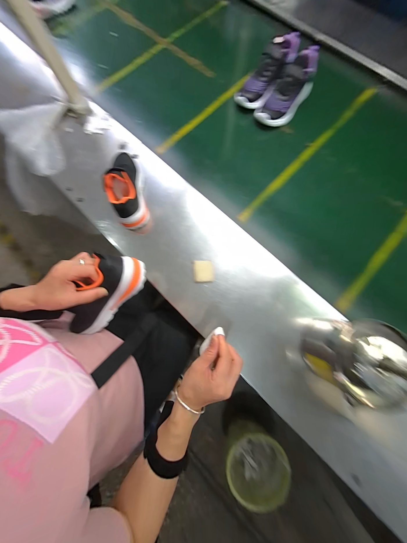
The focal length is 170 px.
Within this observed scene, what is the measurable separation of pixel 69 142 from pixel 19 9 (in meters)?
0.239

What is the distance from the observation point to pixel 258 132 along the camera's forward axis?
604mm

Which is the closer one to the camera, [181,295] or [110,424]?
[110,424]

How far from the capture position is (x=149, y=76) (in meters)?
0.667

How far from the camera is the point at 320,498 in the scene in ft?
3.281

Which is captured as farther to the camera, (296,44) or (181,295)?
(296,44)

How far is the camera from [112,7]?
752 mm

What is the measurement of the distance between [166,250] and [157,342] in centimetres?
23.4

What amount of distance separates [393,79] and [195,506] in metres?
2.209

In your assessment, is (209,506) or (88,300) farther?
(209,506)

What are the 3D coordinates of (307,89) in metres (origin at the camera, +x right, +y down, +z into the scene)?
(0.354, -0.619, 0.594)

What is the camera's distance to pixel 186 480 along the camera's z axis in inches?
43.30

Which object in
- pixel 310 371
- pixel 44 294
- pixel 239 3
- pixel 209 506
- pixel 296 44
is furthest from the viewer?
pixel 209 506

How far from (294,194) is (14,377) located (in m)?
0.673

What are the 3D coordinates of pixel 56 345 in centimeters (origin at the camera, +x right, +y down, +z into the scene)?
(-23.7, 11.9, 28.3)

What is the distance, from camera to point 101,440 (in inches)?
11.35

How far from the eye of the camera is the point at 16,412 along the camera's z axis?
187 mm

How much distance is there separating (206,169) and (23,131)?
1.953ft

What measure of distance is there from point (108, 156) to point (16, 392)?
2.000ft

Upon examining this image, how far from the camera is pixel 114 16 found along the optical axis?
756 millimetres

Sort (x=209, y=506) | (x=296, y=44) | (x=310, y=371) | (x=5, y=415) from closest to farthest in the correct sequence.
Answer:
(x=5, y=415) < (x=310, y=371) < (x=296, y=44) < (x=209, y=506)

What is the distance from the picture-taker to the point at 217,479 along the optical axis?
1094 millimetres

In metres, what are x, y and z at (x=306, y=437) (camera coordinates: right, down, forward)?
(0.219, 0.354, 0.373)
